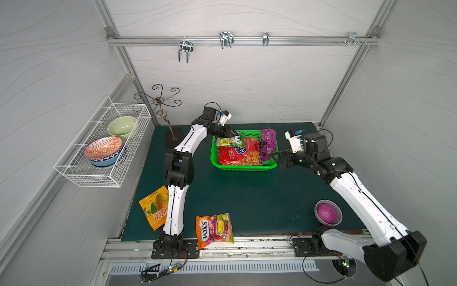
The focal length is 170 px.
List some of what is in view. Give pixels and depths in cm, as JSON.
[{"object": "orange Fox's candy bag", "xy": [210, 229], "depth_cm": 78.1}, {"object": "copper wire stand", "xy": [157, 101], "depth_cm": 90.4}, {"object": "orange patterned bowl", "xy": [100, 147], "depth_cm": 64.2}, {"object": "blue bowl", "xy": [109, 160], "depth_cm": 58.2}]
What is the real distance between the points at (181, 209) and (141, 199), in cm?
28.8
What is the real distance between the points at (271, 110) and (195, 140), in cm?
69.7
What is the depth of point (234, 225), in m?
0.813
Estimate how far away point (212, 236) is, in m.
0.751
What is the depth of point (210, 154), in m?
0.958
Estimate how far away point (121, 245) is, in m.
0.768
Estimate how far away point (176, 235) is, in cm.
64.9
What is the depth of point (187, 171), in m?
0.602
